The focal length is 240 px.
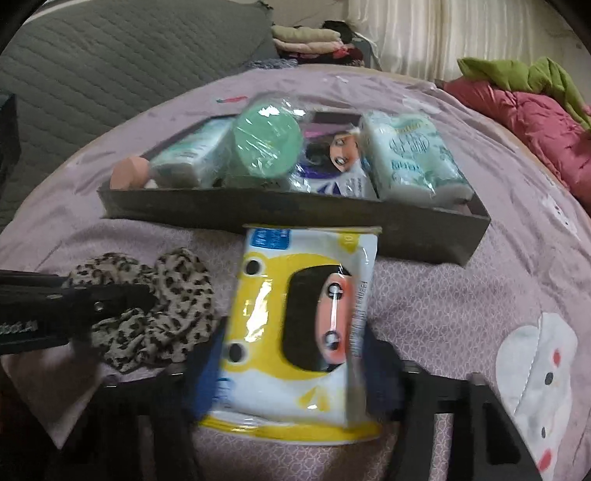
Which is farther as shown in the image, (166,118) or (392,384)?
(166,118)

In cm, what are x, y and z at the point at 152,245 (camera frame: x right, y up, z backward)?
(-10.2, -0.2, -14.9)

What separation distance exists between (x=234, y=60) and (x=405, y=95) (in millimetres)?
957

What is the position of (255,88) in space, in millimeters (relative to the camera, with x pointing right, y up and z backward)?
(-106, 410, -543)

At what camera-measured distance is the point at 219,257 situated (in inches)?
5.52

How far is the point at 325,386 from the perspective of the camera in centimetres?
8.3

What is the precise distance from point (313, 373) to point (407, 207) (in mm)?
90

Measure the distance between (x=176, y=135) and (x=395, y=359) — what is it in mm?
324

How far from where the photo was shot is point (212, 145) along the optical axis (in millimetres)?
133

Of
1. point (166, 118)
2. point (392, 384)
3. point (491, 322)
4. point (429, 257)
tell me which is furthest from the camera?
point (166, 118)

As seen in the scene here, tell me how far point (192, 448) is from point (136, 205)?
17.0 cm

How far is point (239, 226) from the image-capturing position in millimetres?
145

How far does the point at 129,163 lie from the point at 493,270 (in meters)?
0.299

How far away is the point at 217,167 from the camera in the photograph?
13.4 centimetres

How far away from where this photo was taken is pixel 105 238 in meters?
0.156

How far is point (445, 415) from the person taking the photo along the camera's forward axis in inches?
2.78

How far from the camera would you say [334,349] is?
0.092 metres

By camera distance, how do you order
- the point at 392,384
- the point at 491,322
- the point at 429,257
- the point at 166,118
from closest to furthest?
1. the point at 392,384
2. the point at 491,322
3. the point at 429,257
4. the point at 166,118

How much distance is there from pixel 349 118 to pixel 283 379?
0.312m

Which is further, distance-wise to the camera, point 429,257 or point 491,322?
point 429,257

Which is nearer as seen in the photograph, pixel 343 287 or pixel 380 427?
pixel 380 427

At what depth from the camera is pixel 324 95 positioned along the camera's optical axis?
45.7 centimetres

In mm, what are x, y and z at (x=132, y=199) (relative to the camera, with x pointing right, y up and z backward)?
(-124, 33, -150)
